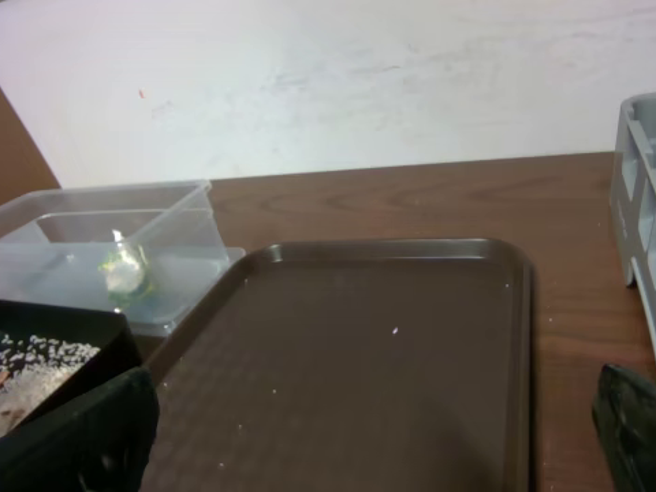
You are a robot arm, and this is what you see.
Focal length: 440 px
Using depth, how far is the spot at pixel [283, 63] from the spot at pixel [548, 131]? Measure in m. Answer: Close to 0.370m.
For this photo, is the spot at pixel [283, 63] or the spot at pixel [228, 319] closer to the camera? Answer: The spot at pixel [228, 319] is nearer the lens.
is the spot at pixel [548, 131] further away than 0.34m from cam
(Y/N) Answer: Y.
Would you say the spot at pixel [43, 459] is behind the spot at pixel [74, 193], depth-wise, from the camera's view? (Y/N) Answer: N.
